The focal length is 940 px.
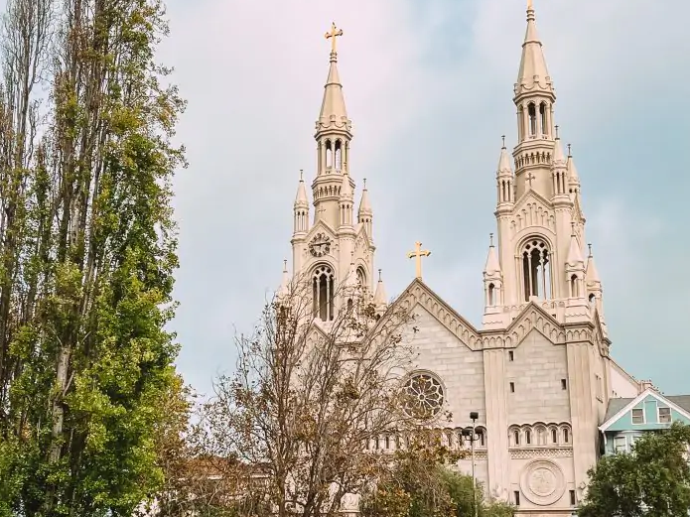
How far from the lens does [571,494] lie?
61.8 metres

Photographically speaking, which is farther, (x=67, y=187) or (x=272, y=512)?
(x=272, y=512)

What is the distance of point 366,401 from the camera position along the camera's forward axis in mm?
38293

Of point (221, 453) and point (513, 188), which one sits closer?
point (221, 453)

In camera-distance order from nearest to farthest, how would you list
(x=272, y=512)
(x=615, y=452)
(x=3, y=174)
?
(x=3, y=174)
(x=272, y=512)
(x=615, y=452)

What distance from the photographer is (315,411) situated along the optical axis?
37035 mm

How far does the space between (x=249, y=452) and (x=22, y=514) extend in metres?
13.5

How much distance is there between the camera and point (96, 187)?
1047 inches

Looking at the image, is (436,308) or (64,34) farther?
(436,308)

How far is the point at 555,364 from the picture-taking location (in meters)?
65.3

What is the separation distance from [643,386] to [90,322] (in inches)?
2471

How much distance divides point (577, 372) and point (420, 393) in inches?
865

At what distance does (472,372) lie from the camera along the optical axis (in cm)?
6757

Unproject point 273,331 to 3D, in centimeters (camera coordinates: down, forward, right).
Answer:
(295, 3770, -287)

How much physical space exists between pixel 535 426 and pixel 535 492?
4.41 meters

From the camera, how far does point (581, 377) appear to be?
64198mm

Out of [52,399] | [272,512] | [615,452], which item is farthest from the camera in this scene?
[615,452]

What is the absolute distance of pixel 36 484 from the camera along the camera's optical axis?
24.0 metres

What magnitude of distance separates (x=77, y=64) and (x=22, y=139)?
442 cm

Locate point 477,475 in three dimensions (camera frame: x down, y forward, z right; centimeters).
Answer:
(1486, 6496, 900)

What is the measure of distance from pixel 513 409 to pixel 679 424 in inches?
563

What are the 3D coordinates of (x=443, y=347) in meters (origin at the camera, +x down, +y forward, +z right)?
(6.49, 68.98, 7.11)

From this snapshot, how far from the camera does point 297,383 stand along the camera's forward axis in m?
53.5
